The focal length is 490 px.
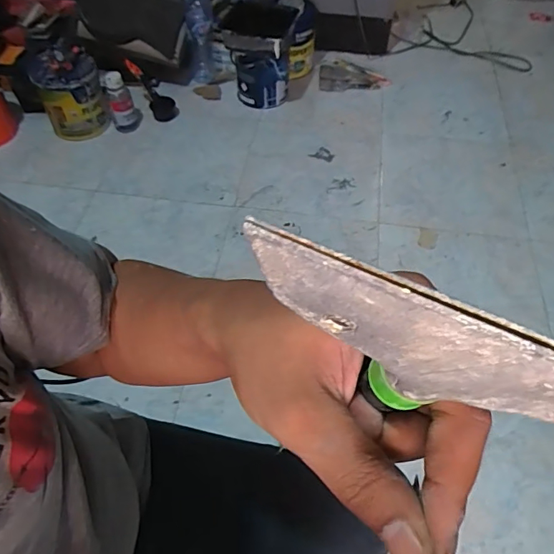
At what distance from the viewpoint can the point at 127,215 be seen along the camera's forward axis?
51.78 inches

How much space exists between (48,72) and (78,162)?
24.5 centimetres

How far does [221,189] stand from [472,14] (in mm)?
1478

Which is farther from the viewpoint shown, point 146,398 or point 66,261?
point 146,398

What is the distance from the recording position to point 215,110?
5.121ft

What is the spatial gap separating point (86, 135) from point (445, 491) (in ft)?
4.94

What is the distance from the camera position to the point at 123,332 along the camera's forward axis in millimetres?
355

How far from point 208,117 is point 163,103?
147mm

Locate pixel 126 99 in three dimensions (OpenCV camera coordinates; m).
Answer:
(-0.434, -0.513, 1.407)

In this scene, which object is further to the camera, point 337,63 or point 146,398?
point 337,63

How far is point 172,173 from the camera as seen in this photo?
137.7 centimetres

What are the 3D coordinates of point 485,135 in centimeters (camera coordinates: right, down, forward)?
(64.2, -43.8, 150.2)

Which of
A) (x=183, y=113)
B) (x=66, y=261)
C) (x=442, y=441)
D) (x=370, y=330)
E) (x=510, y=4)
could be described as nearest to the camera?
(x=370, y=330)

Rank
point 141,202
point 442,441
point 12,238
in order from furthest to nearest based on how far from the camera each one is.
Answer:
point 141,202 > point 12,238 > point 442,441

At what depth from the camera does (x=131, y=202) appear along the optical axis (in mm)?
1325

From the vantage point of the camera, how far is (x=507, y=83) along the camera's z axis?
167.4 centimetres

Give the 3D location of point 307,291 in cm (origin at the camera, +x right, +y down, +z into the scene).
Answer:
(0.6, 0.3, 10.4)

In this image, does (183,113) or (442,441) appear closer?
(442,441)

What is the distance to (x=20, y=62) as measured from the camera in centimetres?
142.1

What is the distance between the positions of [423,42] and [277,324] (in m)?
1.95

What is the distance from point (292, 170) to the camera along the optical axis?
1354 millimetres

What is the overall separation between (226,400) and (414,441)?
2.774ft

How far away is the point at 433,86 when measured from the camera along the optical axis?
64.51 inches
